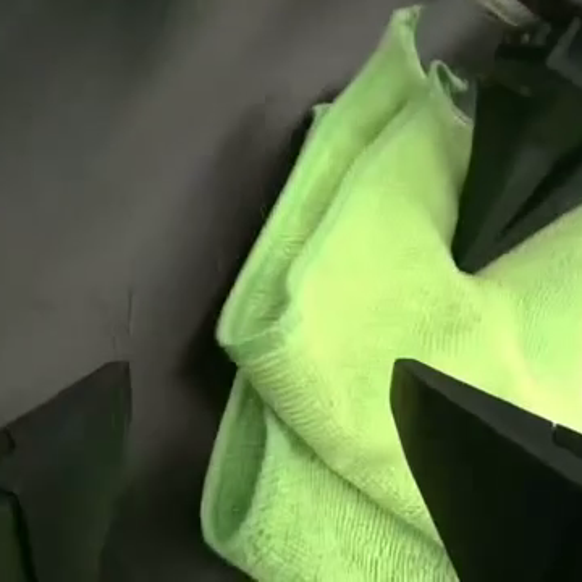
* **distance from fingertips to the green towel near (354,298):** 0.083 meters
